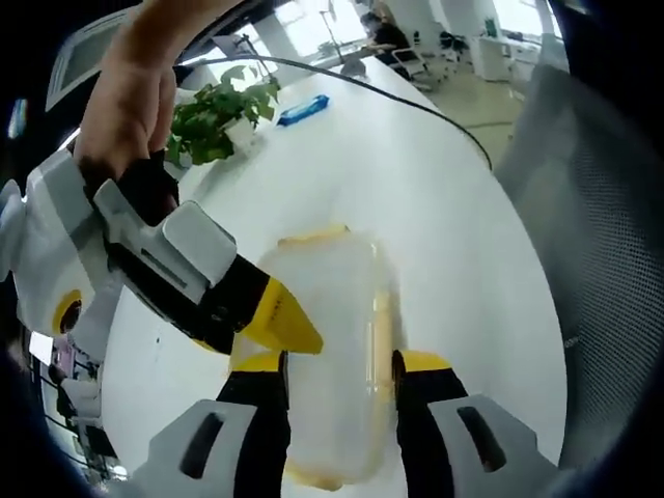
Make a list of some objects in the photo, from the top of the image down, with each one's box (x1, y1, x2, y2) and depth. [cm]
- green potted plant: [166, 65, 279, 166]; 44.9 cm
- white desk: [103, 75, 566, 472]; 17.5 cm
- blue plastic packet: [277, 94, 329, 127]; 58.1 cm

